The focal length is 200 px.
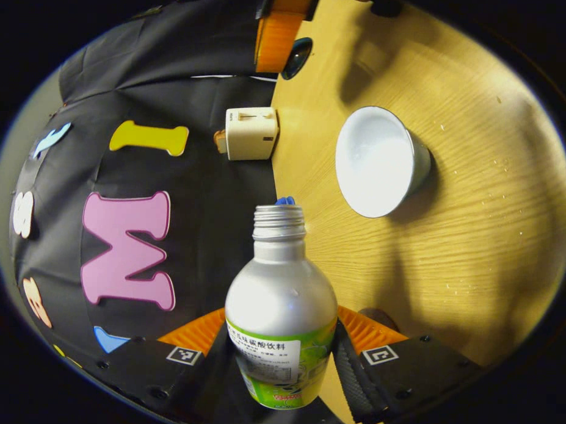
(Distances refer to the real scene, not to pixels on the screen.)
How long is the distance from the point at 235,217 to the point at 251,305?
43.1cm

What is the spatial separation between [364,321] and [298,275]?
6.1cm

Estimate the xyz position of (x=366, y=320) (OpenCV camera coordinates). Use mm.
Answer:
(51, 75, 95)

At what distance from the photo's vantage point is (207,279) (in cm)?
40.3

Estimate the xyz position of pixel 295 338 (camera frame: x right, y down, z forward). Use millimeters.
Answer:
(6, 65, 70)

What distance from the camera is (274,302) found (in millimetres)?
76

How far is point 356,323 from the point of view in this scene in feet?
0.306

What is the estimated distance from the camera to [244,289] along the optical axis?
3.31 inches

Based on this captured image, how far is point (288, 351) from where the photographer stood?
70 millimetres

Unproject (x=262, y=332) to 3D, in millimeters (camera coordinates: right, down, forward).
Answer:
(-9, 61, 71)

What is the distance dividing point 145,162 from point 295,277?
559 millimetres

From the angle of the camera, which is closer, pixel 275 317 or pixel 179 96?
pixel 275 317

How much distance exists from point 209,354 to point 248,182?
0.516 metres

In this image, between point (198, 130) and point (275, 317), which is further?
point (198, 130)

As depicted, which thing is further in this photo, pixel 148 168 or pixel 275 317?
pixel 148 168

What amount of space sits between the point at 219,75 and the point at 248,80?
4.45 inches

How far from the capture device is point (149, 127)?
453mm

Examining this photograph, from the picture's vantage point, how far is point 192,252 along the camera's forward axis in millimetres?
414

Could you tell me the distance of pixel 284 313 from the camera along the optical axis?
73 millimetres

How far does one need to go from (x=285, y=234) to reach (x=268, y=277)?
0.078 ft

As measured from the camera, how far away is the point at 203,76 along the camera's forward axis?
504 mm

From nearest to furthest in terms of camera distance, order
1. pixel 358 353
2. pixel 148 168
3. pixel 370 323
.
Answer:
pixel 358 353, pixel 370 323, pixel 148 168

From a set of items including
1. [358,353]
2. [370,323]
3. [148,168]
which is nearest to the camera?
[358,353]
